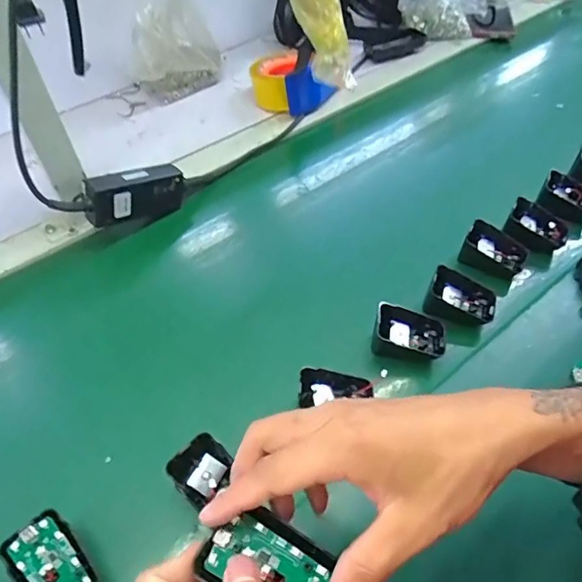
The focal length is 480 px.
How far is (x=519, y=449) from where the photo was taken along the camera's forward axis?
23.1cm

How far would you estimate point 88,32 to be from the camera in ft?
2.253

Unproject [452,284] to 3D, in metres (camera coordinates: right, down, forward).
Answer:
(0.166, -0.006, 0.492)

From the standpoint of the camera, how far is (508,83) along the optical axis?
0.988 m

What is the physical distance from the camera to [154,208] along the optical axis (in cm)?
58.1

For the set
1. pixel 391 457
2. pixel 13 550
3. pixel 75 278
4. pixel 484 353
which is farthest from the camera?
pixel 75 278

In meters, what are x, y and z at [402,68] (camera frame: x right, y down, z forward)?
(0.198, -0.395, 0.849)

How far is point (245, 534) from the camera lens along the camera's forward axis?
0.824 feet

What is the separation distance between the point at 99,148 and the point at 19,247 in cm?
20.7

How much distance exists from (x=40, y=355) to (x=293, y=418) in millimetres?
466

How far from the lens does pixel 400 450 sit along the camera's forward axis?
0.224 meters

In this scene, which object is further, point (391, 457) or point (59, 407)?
point (59, 407)

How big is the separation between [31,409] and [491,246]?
58.0 centimetres

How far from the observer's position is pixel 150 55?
69.4 centimetres

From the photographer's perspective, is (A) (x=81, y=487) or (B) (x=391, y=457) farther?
(A) (x=81, y=487)

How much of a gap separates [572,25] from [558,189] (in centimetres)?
69.5

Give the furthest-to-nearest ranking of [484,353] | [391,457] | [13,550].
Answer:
[484,353] > [13,550] > [391,457]

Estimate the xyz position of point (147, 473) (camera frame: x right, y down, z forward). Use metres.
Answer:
(-0.200, 0.254, 0.667)

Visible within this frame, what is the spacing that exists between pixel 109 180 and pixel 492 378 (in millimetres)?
453

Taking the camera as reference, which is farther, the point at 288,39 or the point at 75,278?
the point at 288,39

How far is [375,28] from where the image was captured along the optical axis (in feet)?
3.075

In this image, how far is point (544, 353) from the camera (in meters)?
0.462

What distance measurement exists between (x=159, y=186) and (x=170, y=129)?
7.98 inches
